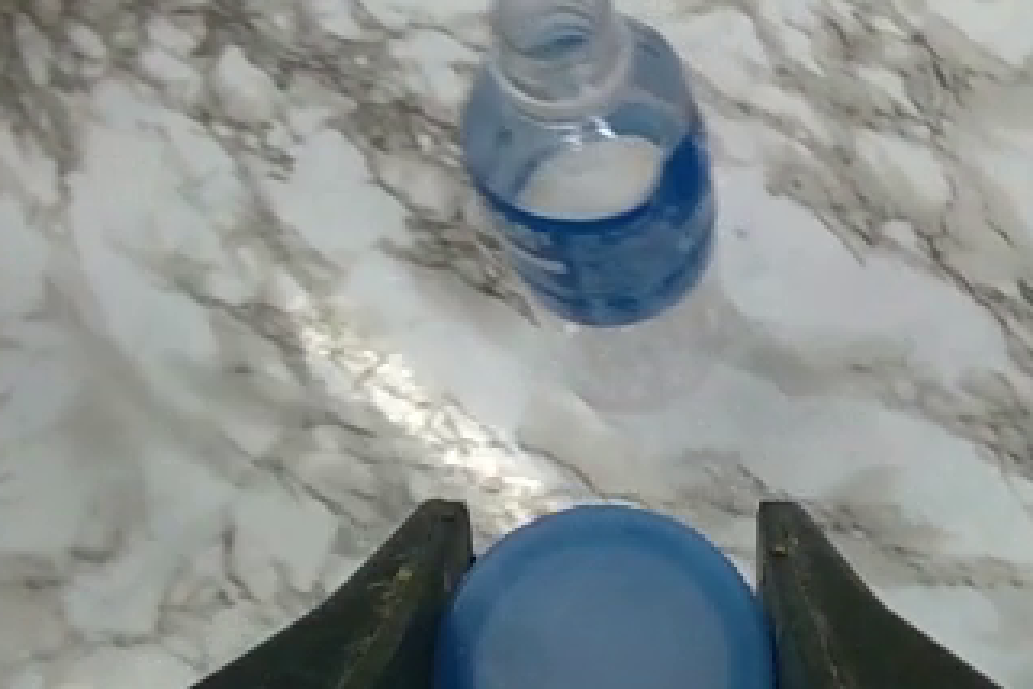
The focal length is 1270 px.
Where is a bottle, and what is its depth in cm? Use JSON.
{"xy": [584, 149], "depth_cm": 29.2}
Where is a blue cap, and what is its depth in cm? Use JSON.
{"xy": [606, 648], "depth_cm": 11.7}
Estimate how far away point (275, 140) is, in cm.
50.4
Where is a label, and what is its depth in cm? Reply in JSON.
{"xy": [606, 239], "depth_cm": 30.9}
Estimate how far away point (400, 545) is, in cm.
12.8
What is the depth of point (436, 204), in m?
0.489
